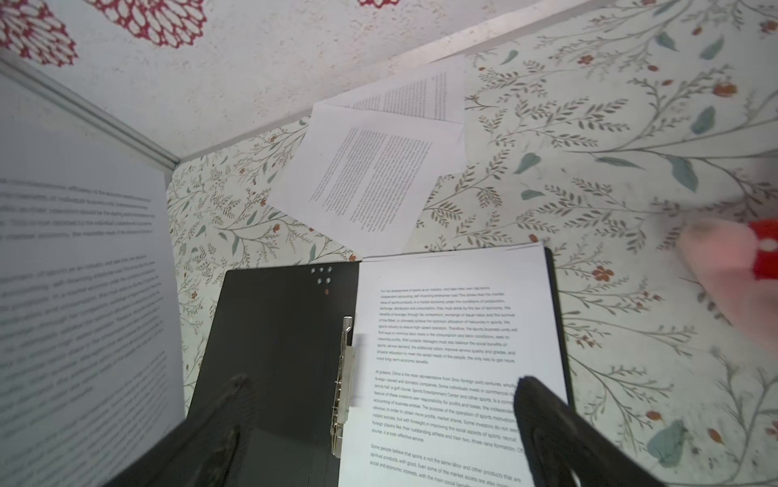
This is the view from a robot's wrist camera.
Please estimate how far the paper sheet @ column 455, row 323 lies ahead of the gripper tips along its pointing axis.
~15.2 centimetres

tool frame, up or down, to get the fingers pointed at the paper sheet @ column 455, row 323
down

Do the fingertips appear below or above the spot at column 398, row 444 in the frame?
above

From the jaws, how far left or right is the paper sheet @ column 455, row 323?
right: 7.4 centimetres

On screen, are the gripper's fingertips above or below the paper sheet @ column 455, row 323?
below

